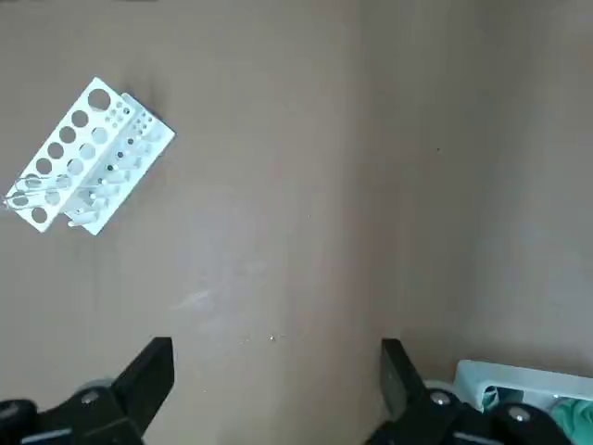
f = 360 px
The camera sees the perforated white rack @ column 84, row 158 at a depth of 0.490 m.
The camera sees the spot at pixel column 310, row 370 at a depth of 0.642 m.
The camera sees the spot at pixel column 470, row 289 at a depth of 0.622 m.
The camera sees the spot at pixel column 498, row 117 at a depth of 0.581 m.
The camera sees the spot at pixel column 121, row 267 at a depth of 0.614 m.
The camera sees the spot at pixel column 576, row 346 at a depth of 0.636 m.
